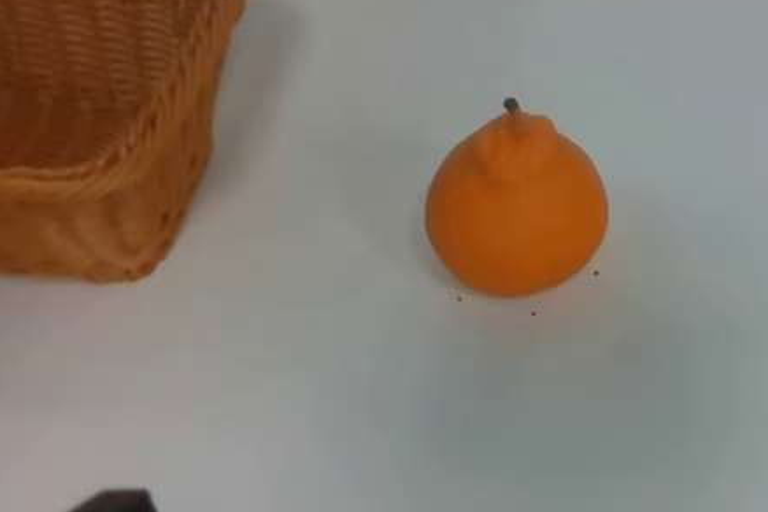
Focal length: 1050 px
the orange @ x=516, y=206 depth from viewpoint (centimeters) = 45.4
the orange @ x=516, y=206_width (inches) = 3.2
